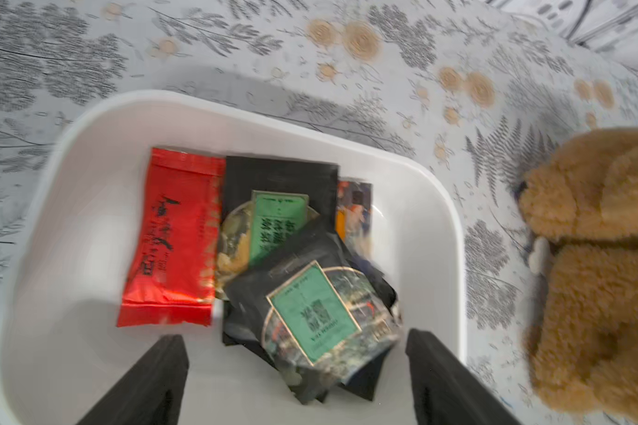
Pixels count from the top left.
Which is horizontally closer to the image's right edge, the tan plush toy at (621, 265) or the green label at (314, 318)?
=> The tan plush toy
Trimming the picture from its left side, which would disappear sooner: the tan plush toy at (621, 265) or the green label at (314, 318)?
=> The green label
